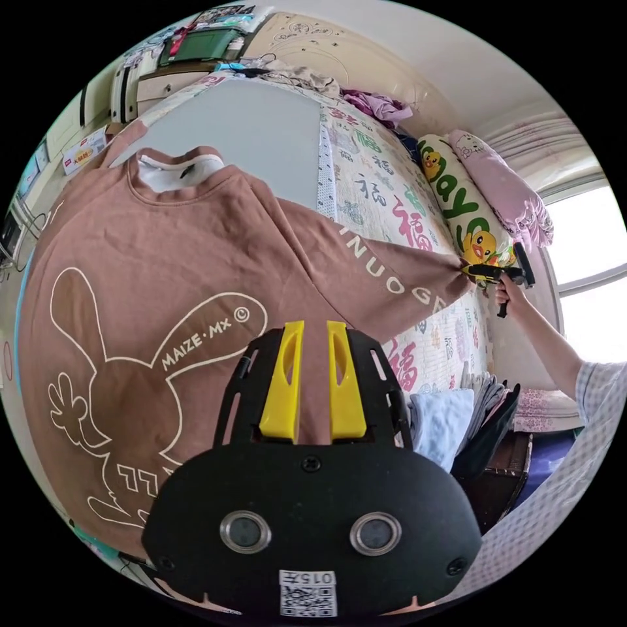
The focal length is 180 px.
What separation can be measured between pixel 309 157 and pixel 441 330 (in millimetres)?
588

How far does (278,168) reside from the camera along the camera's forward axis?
0.29 meters

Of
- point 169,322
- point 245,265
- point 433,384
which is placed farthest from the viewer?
point 433,384

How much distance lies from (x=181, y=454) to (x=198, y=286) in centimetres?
20.9

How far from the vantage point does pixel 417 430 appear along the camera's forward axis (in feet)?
0.93

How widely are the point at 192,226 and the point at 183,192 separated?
6.5cm

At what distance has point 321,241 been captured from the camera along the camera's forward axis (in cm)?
28.5

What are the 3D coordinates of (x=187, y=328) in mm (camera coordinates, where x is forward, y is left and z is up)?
(183, 149, -12)

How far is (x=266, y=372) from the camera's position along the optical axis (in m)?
0.08

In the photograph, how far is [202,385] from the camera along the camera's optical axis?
0.18 m

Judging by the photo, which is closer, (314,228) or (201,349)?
(201,349)

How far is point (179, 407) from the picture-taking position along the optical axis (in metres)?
0.16

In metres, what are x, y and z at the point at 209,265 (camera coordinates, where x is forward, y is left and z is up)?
(0.205, 0.135, 0.068)

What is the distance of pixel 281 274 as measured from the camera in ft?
0.80

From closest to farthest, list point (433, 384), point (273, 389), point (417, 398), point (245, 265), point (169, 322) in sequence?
point (273, 389), point (169, 322), point (245, 265), point (417, 398), point (433, 384)

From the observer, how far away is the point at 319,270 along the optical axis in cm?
27.6

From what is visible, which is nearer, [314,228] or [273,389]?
[273,389]

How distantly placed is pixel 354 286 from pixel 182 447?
13.59 inches

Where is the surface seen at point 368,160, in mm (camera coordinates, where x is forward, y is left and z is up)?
(482, -184, 556)

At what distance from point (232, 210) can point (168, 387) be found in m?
0.24

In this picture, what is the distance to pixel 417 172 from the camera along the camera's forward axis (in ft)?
2.43

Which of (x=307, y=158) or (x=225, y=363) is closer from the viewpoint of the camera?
(x=225, y=363)

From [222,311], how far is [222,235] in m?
0.11
